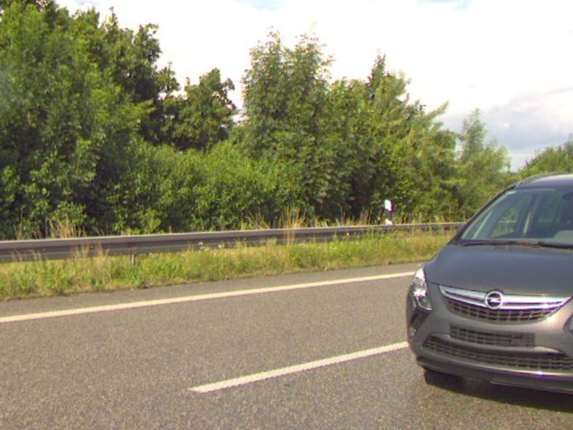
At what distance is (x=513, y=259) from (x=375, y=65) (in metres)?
28.8

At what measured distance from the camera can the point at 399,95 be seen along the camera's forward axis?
32.1 m

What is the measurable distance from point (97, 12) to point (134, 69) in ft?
7.12

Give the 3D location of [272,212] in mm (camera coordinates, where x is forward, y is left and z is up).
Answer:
(21823, 390, 69)

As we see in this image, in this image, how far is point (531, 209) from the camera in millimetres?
8808

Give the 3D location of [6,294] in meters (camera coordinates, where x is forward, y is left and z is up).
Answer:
(11.25, 3.74, -1.05)

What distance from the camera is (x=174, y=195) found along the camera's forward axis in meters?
19.2

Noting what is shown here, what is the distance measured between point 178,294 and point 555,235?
6.03 meters

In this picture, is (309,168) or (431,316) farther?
(309,168)

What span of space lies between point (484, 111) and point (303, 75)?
560 inches

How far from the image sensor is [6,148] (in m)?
15.6

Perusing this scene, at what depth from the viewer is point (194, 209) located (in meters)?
19.7

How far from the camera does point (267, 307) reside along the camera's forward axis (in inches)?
432

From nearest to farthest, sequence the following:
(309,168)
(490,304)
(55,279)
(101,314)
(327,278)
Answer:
(490,304) → (101,314) → (55,279) → (327,278) → (309,168)

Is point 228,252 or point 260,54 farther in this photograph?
point 260,54

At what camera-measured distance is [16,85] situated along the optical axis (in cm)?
1788

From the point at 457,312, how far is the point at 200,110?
2305 cm

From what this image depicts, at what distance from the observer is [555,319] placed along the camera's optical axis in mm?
6349

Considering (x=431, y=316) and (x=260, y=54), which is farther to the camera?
(x=260, y=54)

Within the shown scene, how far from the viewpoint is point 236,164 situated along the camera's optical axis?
20.8 metres

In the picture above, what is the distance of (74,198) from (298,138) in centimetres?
791

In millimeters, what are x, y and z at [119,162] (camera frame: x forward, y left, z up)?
(18262, 3523, 1084)

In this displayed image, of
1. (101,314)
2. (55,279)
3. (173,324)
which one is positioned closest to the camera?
(173,324)
